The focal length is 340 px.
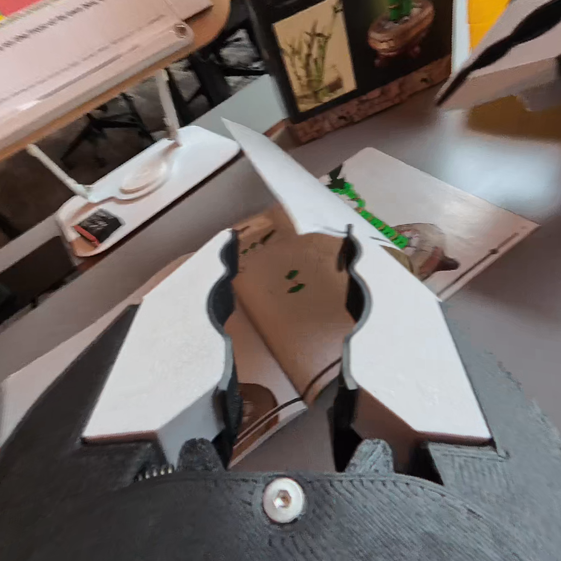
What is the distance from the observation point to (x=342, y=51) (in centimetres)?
32.2

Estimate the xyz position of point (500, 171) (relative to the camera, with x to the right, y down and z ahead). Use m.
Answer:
(0.177, -0.088, 0.262)

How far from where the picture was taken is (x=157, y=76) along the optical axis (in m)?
0.358

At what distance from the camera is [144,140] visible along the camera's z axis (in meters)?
2.435

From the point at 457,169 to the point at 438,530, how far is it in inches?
11.56

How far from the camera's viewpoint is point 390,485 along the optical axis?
0.053 metres

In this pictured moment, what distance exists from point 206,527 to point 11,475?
1.42 inches

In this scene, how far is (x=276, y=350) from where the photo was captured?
0.751ft

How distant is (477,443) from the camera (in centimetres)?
6.2

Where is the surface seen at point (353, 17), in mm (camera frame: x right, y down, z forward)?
(69, -247, 304)

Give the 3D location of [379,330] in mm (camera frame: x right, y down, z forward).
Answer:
(25, 12, 84)

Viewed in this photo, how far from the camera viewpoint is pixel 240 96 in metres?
0.536

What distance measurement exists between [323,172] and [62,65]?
9.54 inches

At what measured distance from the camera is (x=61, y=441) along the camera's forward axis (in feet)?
0.214

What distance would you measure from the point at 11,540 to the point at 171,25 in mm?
366

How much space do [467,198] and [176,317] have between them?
9.90 inches

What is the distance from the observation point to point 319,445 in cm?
18.9
